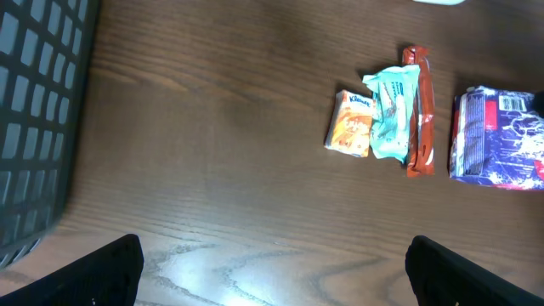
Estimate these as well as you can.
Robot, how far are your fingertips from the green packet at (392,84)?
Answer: 30.5 centimetres
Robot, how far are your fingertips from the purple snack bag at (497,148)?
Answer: 36.7 centimetres
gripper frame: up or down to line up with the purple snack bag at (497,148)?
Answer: down
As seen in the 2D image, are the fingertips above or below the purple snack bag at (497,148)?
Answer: below
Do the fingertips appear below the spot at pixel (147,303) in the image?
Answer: no
